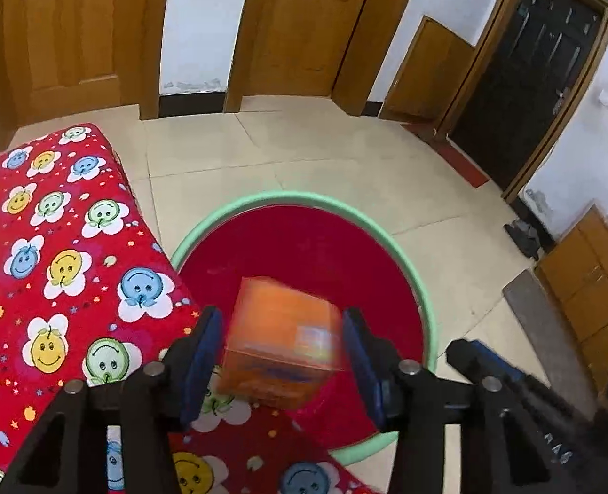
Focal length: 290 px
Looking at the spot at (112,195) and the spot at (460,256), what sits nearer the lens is the spot at (112,195).
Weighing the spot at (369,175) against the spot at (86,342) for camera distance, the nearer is the spot at (86,342).
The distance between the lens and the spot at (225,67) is 1191mm.
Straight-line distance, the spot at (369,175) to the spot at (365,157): 171mm.
